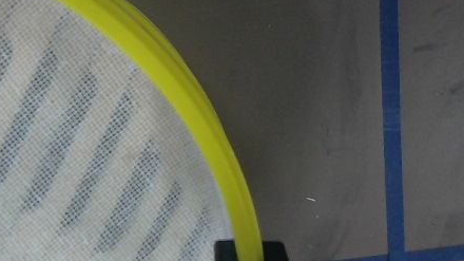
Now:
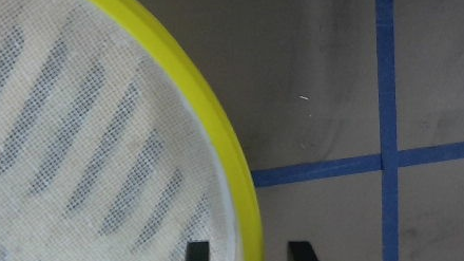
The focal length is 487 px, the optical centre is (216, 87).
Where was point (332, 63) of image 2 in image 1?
[340, 166]
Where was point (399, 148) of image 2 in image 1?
[406, 249]
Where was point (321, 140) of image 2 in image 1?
[328, 240]
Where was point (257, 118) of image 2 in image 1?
[265, 219]
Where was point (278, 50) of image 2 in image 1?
[286, 153]
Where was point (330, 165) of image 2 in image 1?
out of view
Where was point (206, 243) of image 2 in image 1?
moved
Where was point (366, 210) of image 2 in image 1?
out of view
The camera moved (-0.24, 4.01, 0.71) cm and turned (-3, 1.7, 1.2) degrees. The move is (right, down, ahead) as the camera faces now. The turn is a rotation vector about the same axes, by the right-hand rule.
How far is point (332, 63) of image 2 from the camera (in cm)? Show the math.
Match in image 1: (340, 166)
Lens distortion: small
Corrected for the turn = (340, 166) rotated by (3, -1.7, -1.2) degrees = (325, 137)
Shift in y = 137 − 63 = 74 px
Pixels from centre = 137 − 87 = 50 px
Depth = (focal length × move down − pixels from centre × move ahead) ÷ shift = (487 × 4.01 − 50 × 0.71) ÷ 74 = (1952.87 − 35.5) ÷ 74 = 1917.37 ÷ 74 = 25.9 cm
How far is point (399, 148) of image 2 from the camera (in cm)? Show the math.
Match in image 1: (406, 249)
Lens distortion: small
Corrected for the turn = (406, 249) rotated by (3, -1.7, -1.2) degrees = (390, 216)
Shift in y = 216 − 148 = 68 px
Pixels from centre = 216 − 87 = 129 px
Depth = (focal length × move down − pixels from centre × move ahead) ÷ shift = (487 × 4.01 − 129 × 0.71) ÷ 68 = (1952.87 − 91.59) ÷ 68 = 1861.28 ÷ 68 = 27.4 cm
